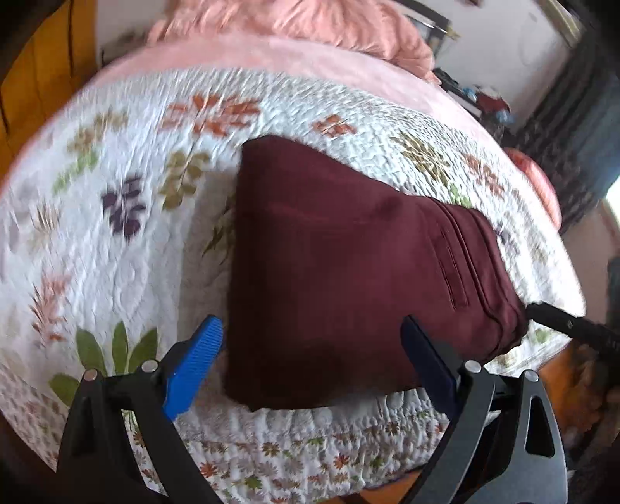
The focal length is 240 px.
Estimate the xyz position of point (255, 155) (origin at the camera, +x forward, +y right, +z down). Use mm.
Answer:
(198, -51, -90)

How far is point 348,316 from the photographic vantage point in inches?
5.48

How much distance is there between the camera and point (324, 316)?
135 millimetres

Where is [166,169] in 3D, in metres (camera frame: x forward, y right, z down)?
(0.223, -0.166, -0.098)

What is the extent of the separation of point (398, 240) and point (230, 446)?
0.20 m

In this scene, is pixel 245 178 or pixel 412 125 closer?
pixel 245 178

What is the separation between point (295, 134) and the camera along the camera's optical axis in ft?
1.01

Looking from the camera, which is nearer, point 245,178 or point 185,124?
point 245,178

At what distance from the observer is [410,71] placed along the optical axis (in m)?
0.95

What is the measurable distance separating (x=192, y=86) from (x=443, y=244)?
0.49m

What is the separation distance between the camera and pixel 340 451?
13.6 centimetres

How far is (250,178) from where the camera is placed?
0.18 metres

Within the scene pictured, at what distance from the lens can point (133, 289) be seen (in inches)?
6.21

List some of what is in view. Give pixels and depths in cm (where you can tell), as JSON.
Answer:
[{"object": "pink blanket", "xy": [294, 23]}, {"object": "maroon pants", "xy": [360, 279], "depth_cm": 15.4}, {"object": "dark curtain", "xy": [581, 128]}, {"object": "white floral quilt", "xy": [116, 240], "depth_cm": 17.1}]

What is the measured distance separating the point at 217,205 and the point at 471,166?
1.823 feet

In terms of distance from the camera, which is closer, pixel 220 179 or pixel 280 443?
pixel 280 443

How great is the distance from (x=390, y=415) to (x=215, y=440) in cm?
14.1

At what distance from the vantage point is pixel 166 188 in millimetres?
212
